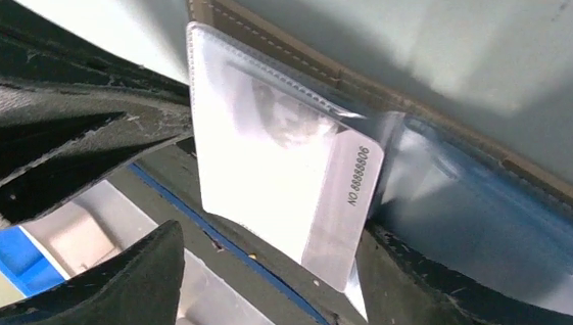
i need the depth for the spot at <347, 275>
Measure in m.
0.159 m

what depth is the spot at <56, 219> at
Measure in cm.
47.5 cm

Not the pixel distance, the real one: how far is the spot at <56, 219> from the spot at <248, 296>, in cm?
30.2 cm

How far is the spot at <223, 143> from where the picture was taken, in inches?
6.2 in

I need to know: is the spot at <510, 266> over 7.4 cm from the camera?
Yep

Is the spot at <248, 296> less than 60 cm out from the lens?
Yep

